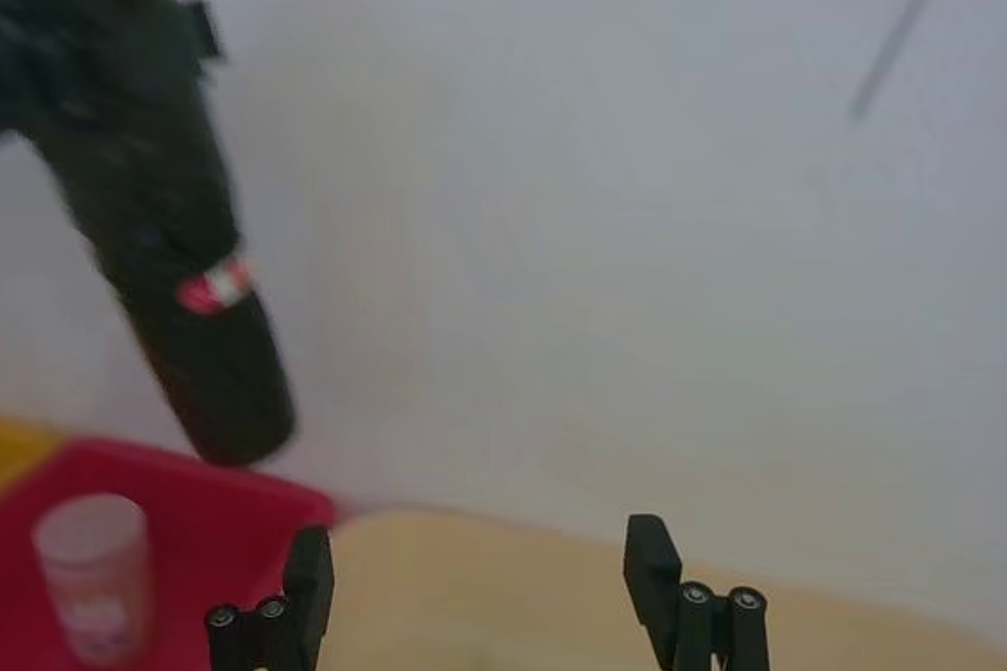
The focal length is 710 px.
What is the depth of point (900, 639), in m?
0.348
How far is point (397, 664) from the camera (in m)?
0.389
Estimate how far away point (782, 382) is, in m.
0.320
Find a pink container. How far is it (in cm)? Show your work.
Position in the image: (92, 543)
Edge pixels: (86, 497), (102, 666)
Span in the image = √((102 − 86)² + (666 − 497)²) = 170 px
True span ≈ 8.9 cm
Depth = focal length × true span ÷ span in the image = 710 × 8.9 ÷ 170 = 37.2 cm
